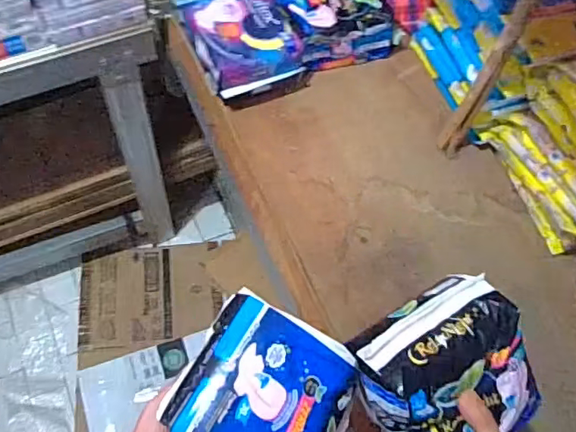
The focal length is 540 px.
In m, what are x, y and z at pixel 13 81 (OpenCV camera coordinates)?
(-0.523, -0.256, 0.993)

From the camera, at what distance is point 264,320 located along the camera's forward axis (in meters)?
0.412

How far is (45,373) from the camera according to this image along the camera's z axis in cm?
134.8

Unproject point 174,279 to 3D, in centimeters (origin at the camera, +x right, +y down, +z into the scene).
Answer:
(-32.5, 18.1, 151.3)

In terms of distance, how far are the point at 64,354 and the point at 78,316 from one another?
0.356ft

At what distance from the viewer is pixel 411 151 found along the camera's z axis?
0.847 metres

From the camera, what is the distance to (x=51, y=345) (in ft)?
4.550

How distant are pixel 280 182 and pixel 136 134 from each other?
0.484 m

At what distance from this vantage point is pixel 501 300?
42.7cm

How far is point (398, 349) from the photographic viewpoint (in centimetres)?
41.6

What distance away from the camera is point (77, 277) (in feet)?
4.833

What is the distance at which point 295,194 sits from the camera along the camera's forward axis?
76.7 centimetres

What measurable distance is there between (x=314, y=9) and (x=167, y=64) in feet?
1.002

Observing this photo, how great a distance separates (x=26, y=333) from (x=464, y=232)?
3.837ft

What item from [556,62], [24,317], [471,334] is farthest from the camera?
[24,317]

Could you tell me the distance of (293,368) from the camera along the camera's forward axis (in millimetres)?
406

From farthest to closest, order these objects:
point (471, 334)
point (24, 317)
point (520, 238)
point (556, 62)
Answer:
point (24, 317) > point (520, 238) > point (556, 62) > point (471, 334)

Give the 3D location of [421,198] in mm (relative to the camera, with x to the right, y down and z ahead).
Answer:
(190, -24, 802)

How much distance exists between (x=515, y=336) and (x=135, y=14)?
74.6 centimetres

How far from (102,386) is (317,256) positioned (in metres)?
0.911

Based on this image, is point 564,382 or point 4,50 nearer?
point 564,382

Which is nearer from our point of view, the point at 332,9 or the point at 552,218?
the point at 552,218
